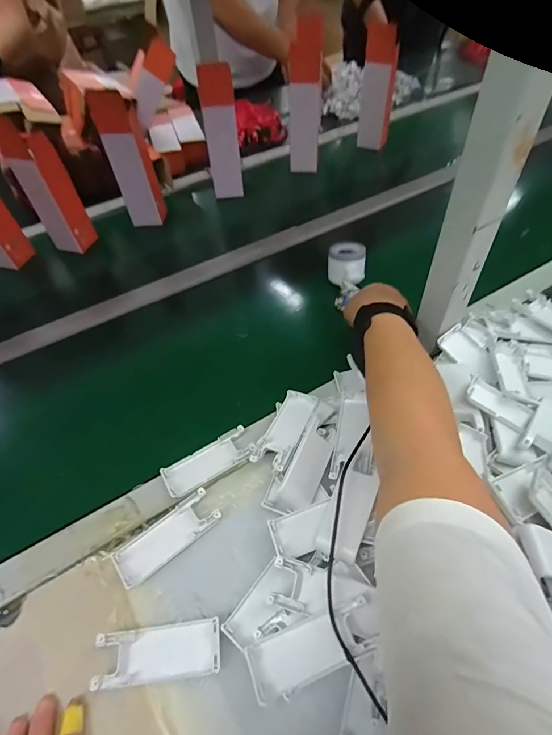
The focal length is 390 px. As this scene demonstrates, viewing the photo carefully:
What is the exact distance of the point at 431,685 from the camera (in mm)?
164

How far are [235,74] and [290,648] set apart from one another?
1410 mm

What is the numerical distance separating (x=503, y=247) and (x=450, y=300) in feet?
5.372

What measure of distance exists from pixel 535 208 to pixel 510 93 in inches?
71.26

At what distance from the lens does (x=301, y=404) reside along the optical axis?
457 millimetres

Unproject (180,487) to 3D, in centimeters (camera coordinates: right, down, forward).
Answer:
(-10.6, 13.3, 42.9)

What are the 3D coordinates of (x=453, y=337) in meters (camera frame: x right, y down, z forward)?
(0.230, -0.039, 0.501)

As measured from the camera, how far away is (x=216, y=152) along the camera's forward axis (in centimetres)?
77.2

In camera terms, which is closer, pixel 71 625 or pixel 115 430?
pixel 71 625

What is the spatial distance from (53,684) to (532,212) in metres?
2.198

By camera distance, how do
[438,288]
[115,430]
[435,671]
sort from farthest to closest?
[115,430] → [438,288] → [435,671]

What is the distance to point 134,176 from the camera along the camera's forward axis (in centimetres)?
71.3

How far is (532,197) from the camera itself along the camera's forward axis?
67.66 inches

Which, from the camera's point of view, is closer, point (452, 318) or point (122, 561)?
point (122, 561)

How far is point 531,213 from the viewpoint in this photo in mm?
1761

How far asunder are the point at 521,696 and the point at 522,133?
37.7cm

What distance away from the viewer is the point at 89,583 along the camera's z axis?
0.379 m

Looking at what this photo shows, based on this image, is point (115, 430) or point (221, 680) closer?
point (221, 680)

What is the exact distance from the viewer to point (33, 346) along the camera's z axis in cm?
59.2

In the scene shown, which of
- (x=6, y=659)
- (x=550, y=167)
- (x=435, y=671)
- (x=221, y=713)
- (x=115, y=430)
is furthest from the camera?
(x=550, y=167)

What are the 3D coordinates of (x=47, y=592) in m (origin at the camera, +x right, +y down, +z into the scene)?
(-0.222, 0.220, 0.375)

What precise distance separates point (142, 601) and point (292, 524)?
15.5 cm

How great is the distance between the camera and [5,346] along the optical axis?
0.584 meters
